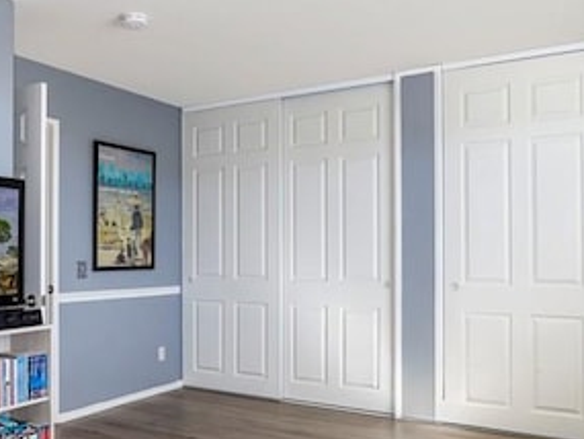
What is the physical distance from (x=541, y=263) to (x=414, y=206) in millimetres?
859

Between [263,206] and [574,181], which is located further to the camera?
[263,206]

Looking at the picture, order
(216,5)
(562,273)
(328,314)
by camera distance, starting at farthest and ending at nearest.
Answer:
(328,314), (562,273), (216,5)

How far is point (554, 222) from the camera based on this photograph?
13.2 feet

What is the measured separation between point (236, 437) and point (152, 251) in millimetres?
1747

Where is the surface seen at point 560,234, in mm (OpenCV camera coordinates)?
(1579, 108, 4002)

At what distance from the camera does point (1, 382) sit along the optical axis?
252 centimetres

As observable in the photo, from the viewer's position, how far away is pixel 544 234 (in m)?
4.05

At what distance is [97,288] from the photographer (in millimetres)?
4372

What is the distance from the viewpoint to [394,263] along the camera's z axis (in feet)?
14.7

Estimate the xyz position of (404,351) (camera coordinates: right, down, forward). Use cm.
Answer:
(75, 92, 440)

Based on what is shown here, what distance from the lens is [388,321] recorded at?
4.49 metres

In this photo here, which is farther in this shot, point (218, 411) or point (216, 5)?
point (218, 411)

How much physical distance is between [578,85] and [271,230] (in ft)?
7.32

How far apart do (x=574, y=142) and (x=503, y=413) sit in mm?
1700

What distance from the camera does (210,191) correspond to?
17.0ft

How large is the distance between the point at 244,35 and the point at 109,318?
7.20 feet

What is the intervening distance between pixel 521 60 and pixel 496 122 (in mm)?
381

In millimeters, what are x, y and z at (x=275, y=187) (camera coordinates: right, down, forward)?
(-145, -234, 4942)

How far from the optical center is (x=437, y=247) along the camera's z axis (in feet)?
14.2

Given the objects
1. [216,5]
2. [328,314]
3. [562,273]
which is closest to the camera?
[216,5]

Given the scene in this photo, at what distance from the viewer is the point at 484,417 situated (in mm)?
4134

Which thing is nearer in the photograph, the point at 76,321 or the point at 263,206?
the point at 76,321
